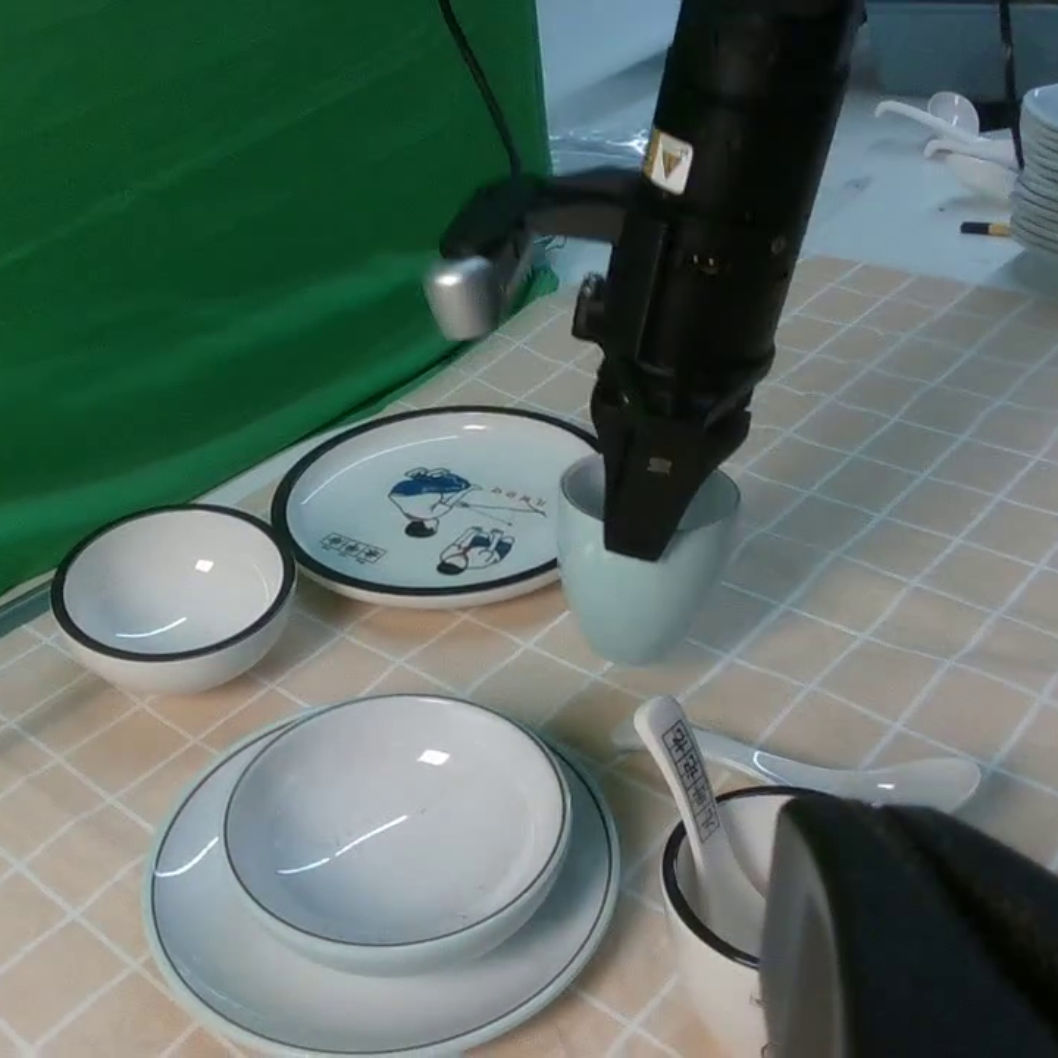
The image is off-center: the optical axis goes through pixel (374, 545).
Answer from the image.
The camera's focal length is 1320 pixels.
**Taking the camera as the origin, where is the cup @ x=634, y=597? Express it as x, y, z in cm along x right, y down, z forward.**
(10.3, 2.1, 52.5)

